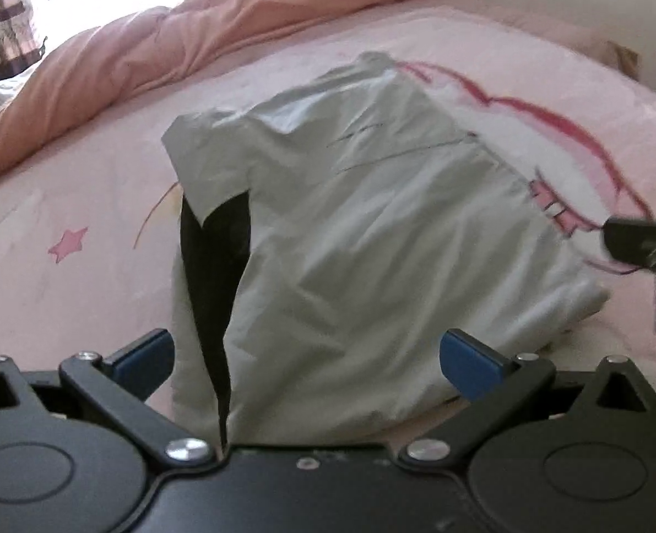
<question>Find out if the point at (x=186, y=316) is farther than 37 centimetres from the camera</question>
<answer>nope</answer>
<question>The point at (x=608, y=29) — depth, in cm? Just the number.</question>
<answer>99.5</answer>
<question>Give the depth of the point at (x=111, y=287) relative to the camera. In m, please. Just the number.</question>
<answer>0.354</answer>
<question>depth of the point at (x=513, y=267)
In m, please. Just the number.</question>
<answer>0.246</answer>
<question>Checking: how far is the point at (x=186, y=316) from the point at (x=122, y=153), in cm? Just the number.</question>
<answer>40.6</answer>
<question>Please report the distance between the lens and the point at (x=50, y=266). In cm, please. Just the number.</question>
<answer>39.4</answer>
